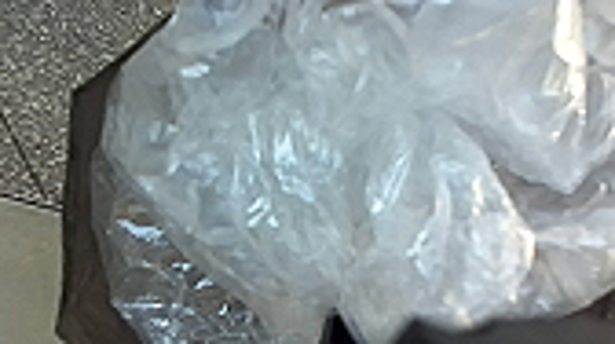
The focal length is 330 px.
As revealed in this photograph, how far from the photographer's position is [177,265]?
157mm

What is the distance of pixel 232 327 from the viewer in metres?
0.16

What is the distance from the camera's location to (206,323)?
157 millimetres
